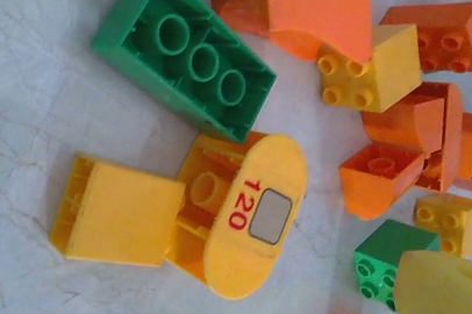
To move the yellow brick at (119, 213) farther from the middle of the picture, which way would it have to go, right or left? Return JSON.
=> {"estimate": "left"}
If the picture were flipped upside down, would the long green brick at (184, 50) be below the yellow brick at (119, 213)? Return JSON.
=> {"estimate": "yes"}
